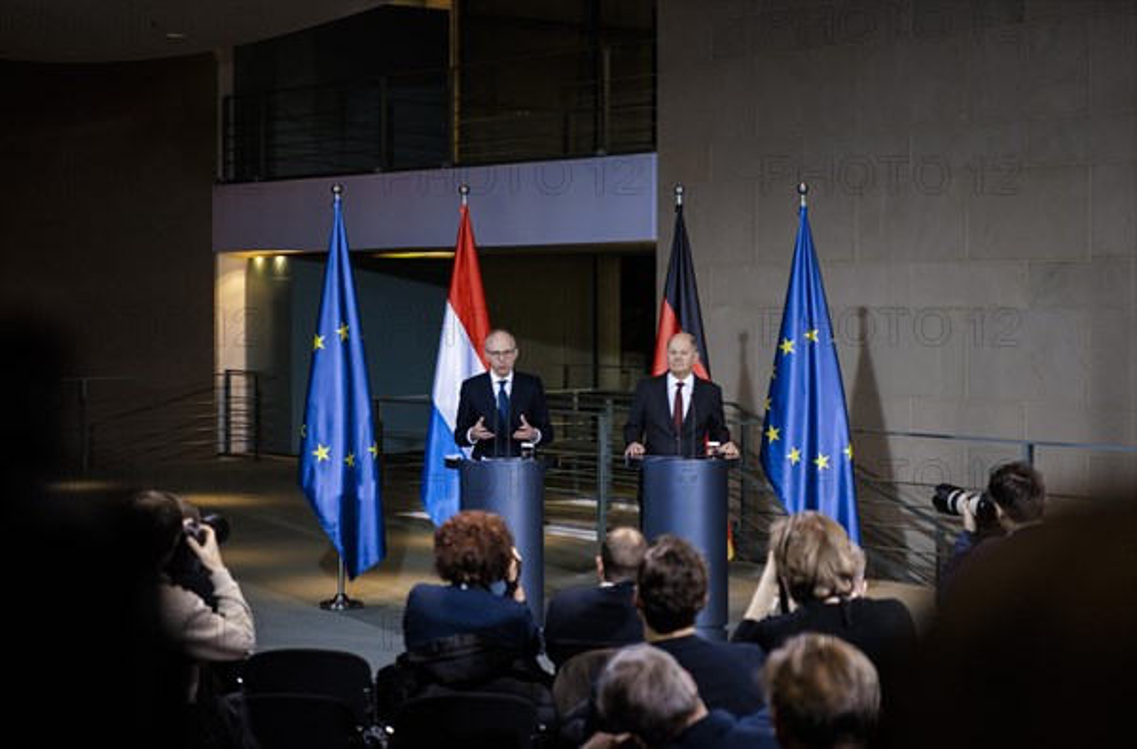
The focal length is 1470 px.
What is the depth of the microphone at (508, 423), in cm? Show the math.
Opposite edges: (505, 381), (504, 456)
Physical span across the line of sight ≈ 37.0 cm
Span in the image = sqrt((505 - 504)^2 + (456 - 381)^2) = 75 px
Distance from the camera = focal length * physical span / span in the image = 1470 * 37.0 / 75 = 725.2 cm
